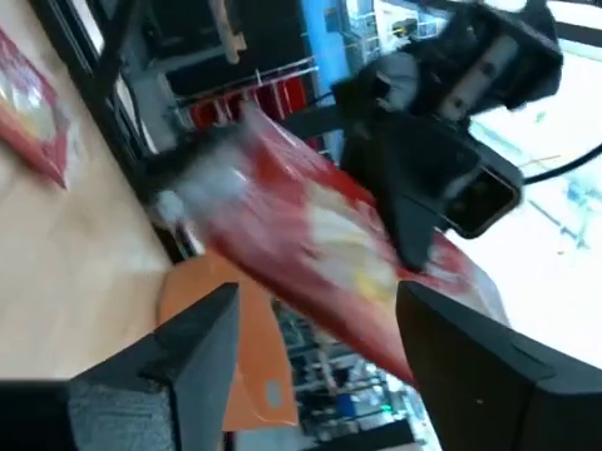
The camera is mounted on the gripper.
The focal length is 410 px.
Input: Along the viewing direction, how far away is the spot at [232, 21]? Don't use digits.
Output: Two hundred thirty-six centimetres
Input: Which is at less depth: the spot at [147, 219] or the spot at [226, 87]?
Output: The spot at [147, 219]
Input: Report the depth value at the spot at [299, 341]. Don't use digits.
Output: Four hundred twenty-seven centimetres
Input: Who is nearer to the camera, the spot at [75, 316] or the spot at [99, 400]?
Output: The spot at [99, 400]
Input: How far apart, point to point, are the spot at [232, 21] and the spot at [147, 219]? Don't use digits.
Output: Two hundred sixteen centimetres
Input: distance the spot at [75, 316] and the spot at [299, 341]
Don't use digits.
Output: Four hundred eleven centimetres
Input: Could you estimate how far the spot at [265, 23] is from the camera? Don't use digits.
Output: Three hundred seventy-four centimetres
